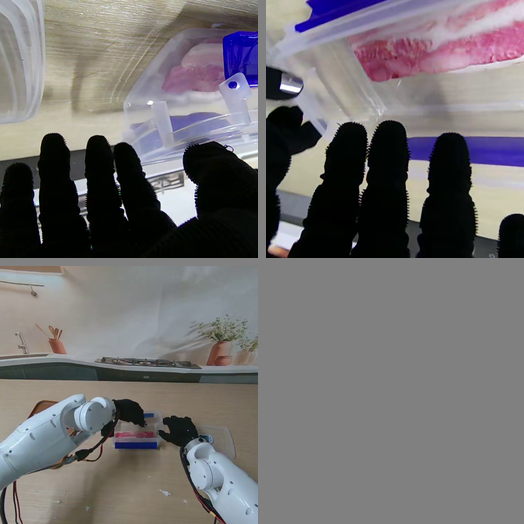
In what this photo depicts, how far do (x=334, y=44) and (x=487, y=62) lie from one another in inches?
4.69

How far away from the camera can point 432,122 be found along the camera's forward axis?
10.19 inches

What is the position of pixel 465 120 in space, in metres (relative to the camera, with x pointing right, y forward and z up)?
(0.060, 0.247, 0.007)

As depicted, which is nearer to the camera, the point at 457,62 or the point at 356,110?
the point at 457,62

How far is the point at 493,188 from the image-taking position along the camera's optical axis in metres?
0.314

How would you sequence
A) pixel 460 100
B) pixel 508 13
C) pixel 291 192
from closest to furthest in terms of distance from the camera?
pixel 508 13 < pixel 460 100 < pixel 291 192

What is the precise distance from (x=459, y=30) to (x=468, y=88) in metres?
0.051

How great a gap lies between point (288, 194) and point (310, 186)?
0.383 ft

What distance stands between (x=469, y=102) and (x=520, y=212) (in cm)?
17.8

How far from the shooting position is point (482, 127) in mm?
247

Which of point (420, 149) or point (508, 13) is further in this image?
point (420, 149)

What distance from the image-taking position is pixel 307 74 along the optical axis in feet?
0.856

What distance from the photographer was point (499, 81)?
0.693ft

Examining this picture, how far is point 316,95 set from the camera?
10.99 inches

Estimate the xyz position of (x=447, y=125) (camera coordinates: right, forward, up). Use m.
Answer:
(0.047, 0.257, 0.003)

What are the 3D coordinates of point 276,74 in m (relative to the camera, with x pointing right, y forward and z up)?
(-0.078, 0.169, 0.037)

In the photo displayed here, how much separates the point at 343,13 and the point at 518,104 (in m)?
0.147

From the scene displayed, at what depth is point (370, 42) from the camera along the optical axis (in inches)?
8.31

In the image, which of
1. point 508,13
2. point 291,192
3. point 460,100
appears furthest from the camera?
point 291,192

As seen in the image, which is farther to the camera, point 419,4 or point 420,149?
point 420,149

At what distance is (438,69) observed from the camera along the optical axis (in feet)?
0.689

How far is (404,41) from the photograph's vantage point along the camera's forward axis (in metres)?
0.202

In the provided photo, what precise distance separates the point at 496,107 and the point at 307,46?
0.552 ft
